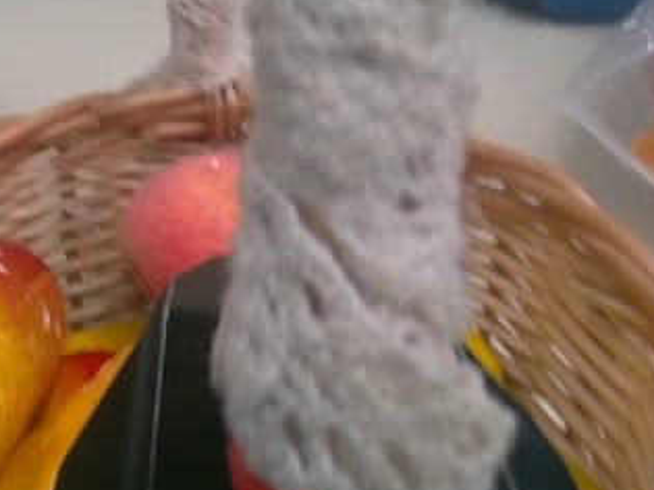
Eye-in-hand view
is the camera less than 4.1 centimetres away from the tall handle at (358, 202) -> No
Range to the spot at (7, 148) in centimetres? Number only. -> 20.3
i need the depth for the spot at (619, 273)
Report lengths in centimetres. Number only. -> 18.7
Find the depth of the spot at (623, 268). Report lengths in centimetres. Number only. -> 18.5
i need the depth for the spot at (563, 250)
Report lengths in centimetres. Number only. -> 20.6
